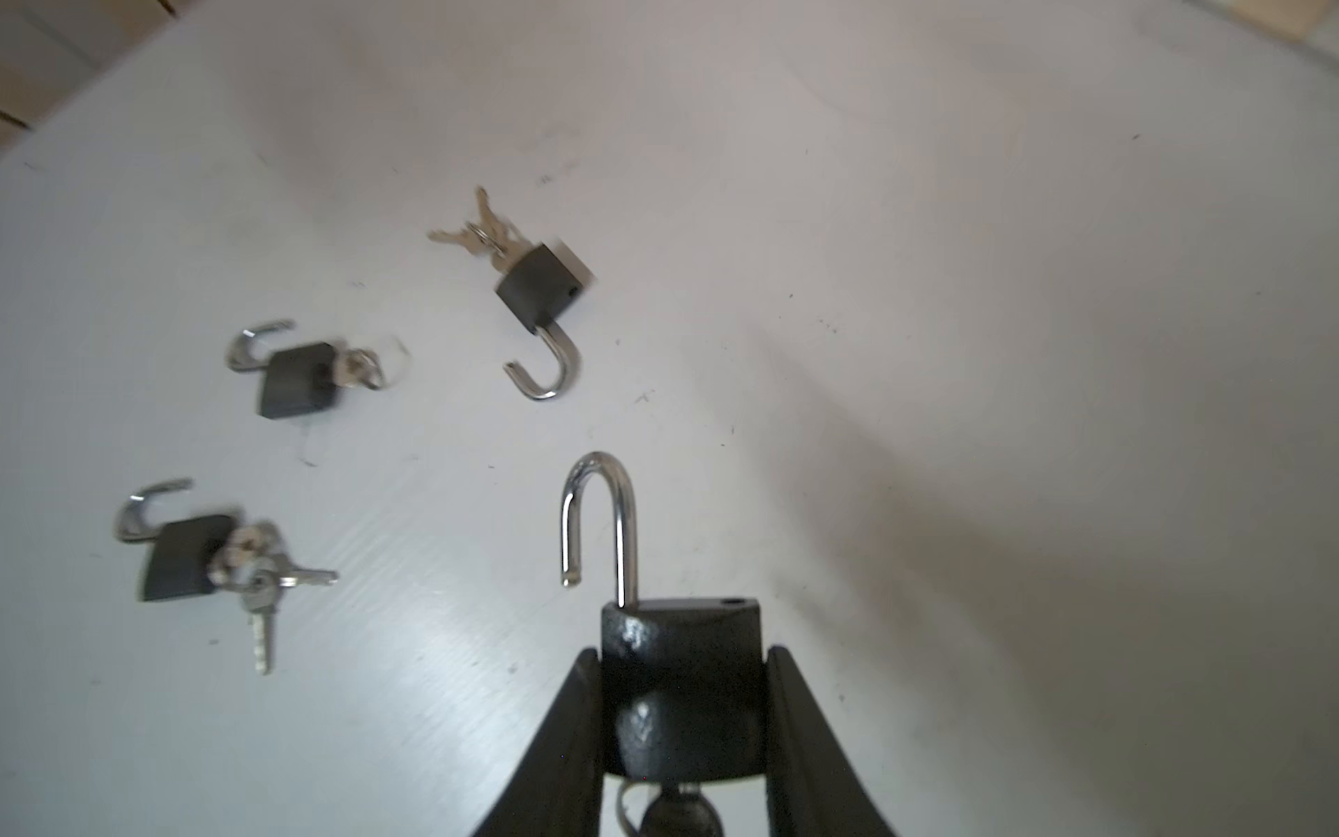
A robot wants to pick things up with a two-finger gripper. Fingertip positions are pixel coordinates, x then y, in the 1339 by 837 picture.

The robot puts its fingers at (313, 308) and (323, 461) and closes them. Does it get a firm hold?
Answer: Yes

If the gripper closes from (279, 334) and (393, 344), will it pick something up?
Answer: No

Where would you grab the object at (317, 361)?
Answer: [[315, 439], [331, 328]]

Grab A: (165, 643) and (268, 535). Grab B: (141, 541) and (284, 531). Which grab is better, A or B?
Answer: B

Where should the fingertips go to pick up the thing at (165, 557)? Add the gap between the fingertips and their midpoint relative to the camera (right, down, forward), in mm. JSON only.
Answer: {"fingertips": [[120, 617], [271, 504]], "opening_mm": 77, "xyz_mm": [-221, 65, 211]}

